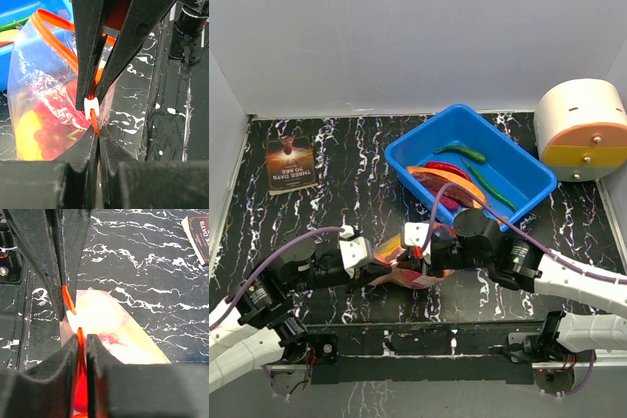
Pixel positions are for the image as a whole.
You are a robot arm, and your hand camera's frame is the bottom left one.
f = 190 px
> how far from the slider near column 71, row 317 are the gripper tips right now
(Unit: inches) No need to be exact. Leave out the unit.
1
